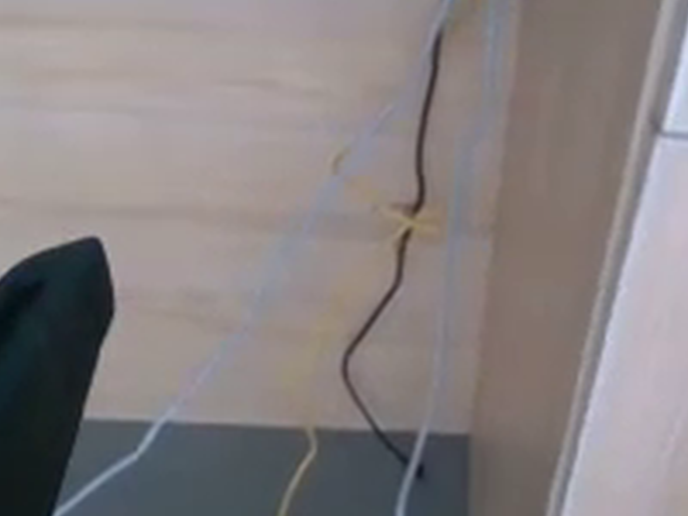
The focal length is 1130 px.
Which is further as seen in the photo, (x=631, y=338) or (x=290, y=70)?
(x=290, y=70)

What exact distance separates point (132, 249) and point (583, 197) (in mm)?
675

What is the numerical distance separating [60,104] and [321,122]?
0.220m

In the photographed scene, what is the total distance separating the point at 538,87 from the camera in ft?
2.352

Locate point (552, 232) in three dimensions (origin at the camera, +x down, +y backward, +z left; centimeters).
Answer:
(-1.2, -62.7, -11.2)

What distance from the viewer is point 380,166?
1.030 m

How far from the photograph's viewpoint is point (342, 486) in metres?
1.218

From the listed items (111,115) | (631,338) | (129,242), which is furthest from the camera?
(129,242)

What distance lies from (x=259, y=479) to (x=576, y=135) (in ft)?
2.499

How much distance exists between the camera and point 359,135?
3.321ft

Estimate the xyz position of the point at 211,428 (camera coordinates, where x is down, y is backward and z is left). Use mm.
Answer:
(188, -1276, 141)

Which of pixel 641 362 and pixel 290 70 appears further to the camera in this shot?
pixel 290 70

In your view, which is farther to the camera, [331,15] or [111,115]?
[111,115]

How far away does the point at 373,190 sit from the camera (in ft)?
3.445

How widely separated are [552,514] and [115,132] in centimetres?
60.1

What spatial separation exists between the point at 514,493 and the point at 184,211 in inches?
18.70

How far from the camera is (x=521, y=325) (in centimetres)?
76.2

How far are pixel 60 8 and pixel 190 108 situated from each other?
12.8cm

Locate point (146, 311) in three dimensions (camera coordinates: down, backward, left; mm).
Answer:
(57, -1189, 194)

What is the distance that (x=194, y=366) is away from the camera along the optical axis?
4.050ft

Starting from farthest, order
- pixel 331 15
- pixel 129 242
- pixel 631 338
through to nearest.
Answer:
1. pixel 129 242
2. pixel 331 15
3. pixel 631 338

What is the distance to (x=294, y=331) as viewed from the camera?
1186 mm

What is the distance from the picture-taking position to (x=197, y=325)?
119.2cm
